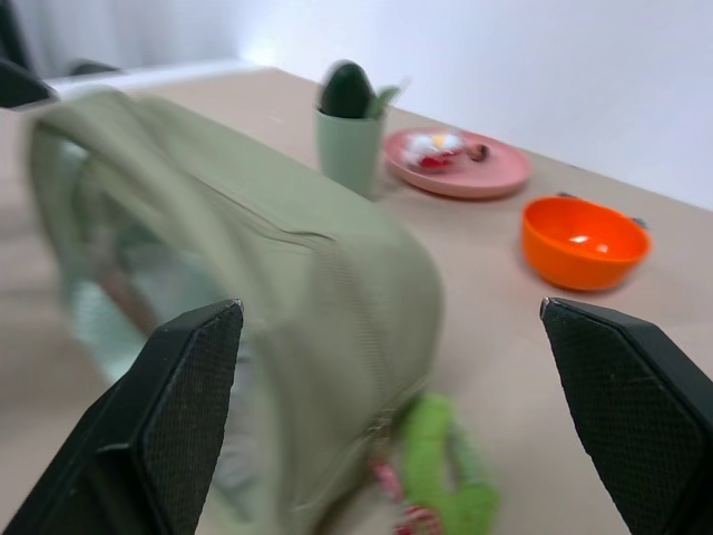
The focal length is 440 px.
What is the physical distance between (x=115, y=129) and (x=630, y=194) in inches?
24.16

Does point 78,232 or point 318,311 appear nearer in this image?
point 318,311

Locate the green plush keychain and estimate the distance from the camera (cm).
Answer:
(446, 485), 23.3 cm

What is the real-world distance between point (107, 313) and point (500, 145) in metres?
0.580

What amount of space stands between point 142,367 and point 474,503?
213 mm

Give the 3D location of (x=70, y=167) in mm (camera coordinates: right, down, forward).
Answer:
(-152, -53, 236)

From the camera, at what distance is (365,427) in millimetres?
200

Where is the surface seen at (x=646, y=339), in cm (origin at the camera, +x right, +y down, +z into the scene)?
(4.9, 1.2, 7.2)

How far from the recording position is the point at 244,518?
19.6 centimetres

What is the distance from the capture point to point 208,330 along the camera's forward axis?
0.082 metres

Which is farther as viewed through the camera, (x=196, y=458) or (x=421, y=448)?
(x=421, y=448)

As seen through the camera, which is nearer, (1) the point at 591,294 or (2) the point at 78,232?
(2) the point at 78,232

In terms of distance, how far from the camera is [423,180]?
538 millimetres

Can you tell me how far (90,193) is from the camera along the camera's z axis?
0.237m

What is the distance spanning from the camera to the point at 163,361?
6.9 centimetres

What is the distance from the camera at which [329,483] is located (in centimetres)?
19.4

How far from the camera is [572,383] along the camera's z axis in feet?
0.298

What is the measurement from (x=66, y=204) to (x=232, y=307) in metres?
0.210
